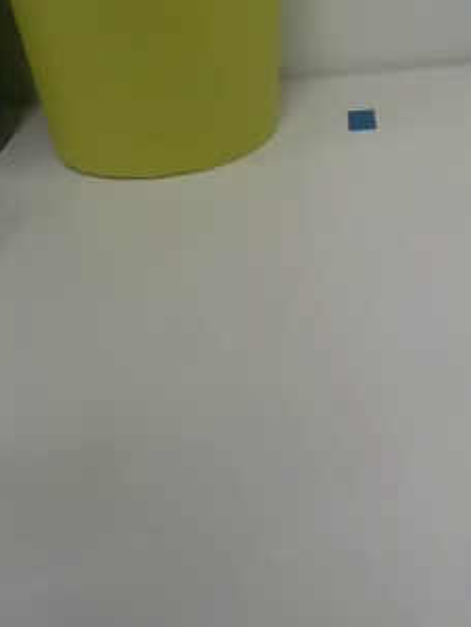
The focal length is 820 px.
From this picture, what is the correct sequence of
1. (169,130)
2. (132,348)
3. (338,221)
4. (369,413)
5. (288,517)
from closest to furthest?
(288,517)
(369,413)
(132,348)
(338,221)
(169,130)

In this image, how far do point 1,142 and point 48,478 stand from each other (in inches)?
13.76

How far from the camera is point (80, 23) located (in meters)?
0.45

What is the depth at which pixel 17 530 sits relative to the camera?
0.914ft

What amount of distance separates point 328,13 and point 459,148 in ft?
0.62

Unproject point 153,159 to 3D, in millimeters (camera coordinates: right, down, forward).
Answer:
(-51, -96, 500)

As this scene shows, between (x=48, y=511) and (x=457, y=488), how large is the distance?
0.446 feet

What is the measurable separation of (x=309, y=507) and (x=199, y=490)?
38mm

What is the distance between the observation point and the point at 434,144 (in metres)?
0.51

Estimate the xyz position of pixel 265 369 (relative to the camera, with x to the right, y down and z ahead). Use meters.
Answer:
(0.012, 0.022, 0.336)

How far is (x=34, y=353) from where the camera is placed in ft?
1.19

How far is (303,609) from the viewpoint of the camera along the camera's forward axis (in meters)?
0.24

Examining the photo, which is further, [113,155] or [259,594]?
[113,155]

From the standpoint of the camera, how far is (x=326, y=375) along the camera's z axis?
1.075ft

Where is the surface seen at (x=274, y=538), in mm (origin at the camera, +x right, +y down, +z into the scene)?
(12, 70, 263)

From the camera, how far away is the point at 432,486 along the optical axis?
27.4 cm

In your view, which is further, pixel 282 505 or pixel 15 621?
pixel 282 505

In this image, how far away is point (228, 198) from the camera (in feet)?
1.55

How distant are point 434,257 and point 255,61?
0.19m

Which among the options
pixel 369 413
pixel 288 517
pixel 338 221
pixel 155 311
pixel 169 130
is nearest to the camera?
pixel 288 517

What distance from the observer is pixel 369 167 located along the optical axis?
0.49 meters

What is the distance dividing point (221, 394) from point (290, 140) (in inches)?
10.40

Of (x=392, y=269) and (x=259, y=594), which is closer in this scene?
(x=259, y=594)
